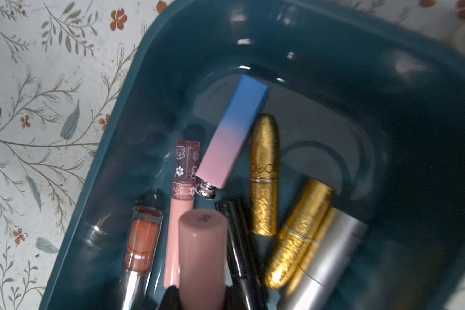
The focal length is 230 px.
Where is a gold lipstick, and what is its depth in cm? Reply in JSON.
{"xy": [265, 164], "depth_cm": 15.1}
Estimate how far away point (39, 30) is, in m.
0.211
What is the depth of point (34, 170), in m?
0.220
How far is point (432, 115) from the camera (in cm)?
10.6
